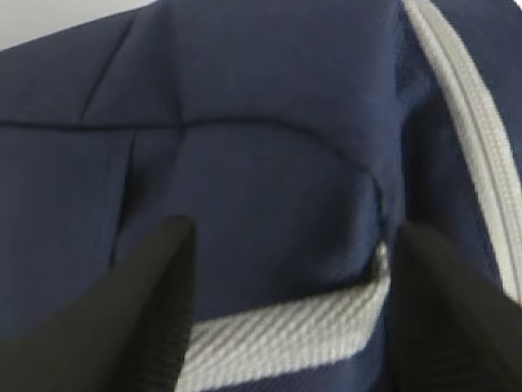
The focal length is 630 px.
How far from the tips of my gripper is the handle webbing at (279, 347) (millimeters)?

About 13 millimeters straight-line.

